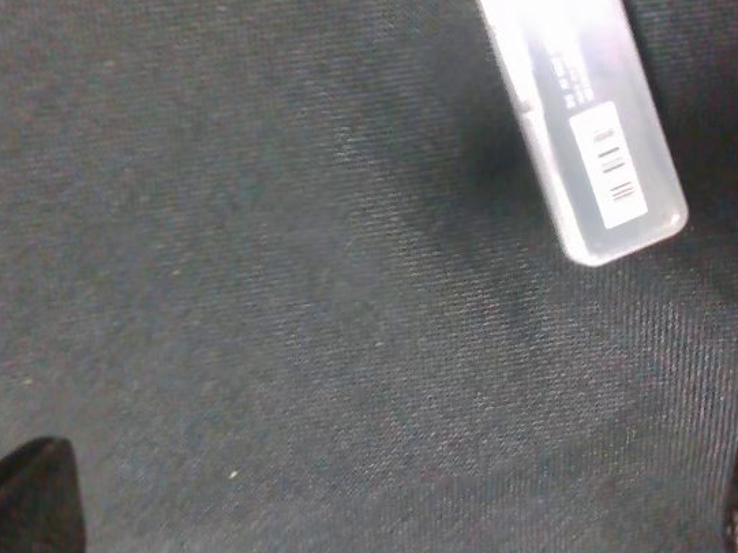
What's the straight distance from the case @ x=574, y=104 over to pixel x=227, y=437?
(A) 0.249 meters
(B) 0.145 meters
B
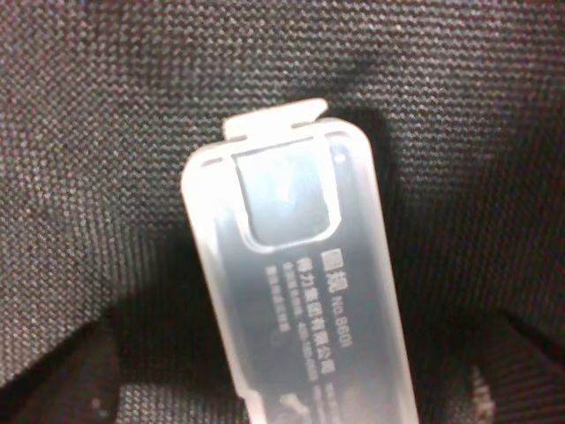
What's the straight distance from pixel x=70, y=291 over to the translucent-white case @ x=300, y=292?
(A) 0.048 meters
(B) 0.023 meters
A
